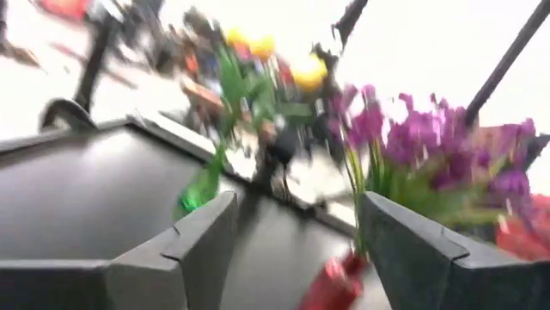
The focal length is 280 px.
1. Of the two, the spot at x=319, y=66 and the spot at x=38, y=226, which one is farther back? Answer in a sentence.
The spot at x=319, y=66 is the more distant one.
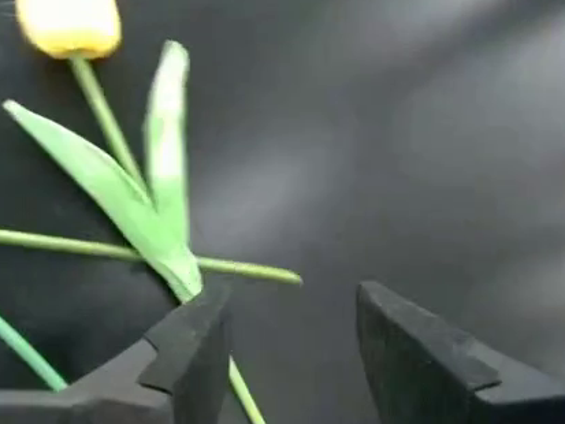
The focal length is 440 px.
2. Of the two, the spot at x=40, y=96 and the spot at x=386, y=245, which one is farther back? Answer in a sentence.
The spot at x=386, y=245 is the more distant one.
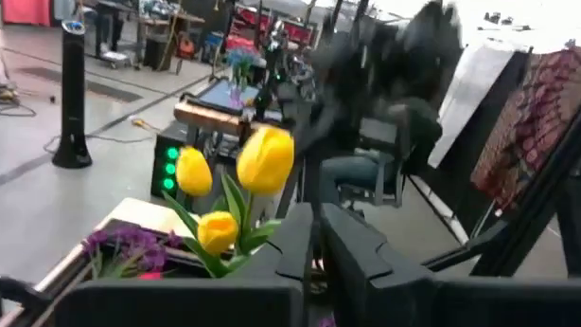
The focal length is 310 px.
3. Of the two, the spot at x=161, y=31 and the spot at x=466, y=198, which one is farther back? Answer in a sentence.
The spot at x=161, y=31 is the more distant one.
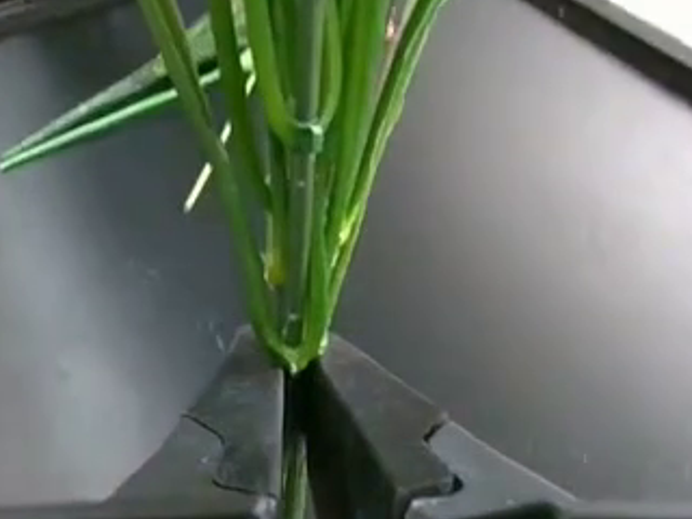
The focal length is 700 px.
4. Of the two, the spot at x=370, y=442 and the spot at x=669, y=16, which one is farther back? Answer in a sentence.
The spot at x=669, y=16 is the more distant one.
